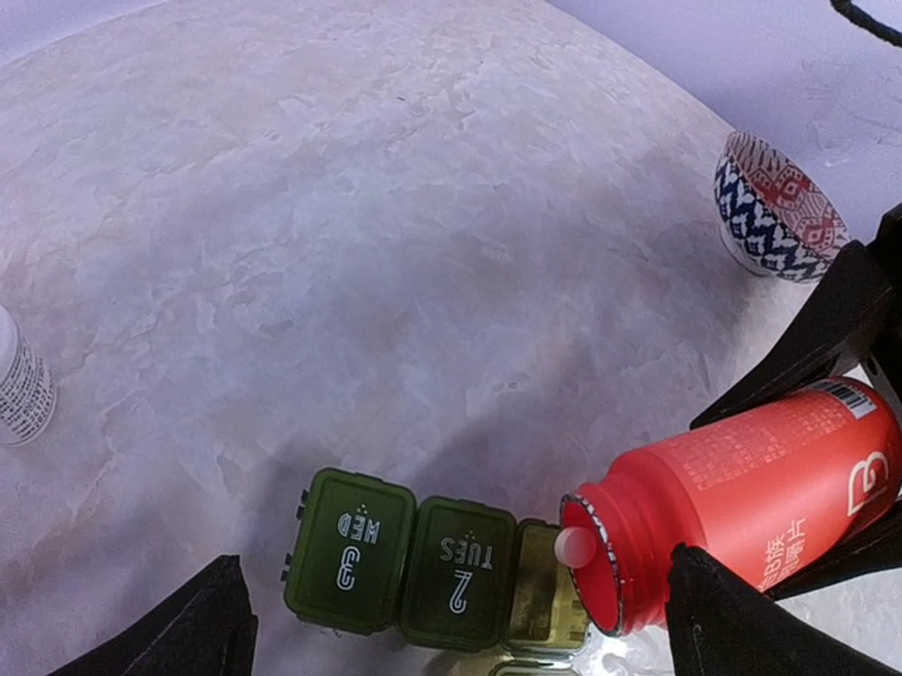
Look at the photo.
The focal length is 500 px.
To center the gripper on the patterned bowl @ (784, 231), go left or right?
The patterned bowl @ (784, 231) lies to the gripper's right.
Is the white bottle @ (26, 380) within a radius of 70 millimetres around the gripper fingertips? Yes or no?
no
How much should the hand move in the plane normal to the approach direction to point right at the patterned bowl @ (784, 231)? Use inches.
To line the gripper up with the patterned bowl @ (784, 231) in its own frame, it should move 7.1 inches right and 1.6 inches up.
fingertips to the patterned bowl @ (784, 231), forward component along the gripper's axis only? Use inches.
In the pointing direction, the distance still to close between the jaws and the patterned bowl @ (784, 231) is 6.5 inches.
